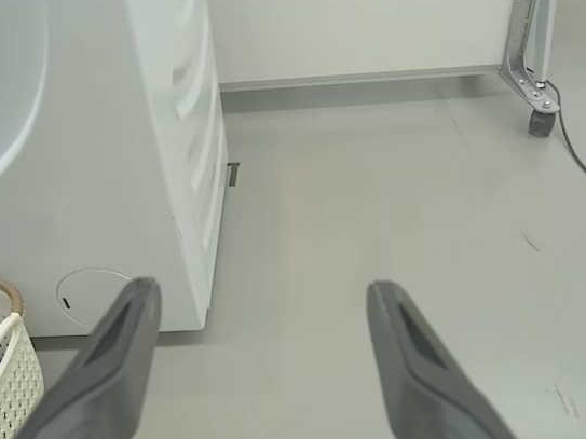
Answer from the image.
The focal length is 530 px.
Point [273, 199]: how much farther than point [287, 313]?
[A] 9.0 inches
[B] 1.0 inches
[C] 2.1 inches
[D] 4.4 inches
A
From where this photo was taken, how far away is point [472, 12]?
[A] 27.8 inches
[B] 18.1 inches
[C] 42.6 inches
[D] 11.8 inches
C
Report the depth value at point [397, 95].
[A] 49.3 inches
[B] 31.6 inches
A
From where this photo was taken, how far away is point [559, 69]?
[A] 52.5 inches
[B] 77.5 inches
A
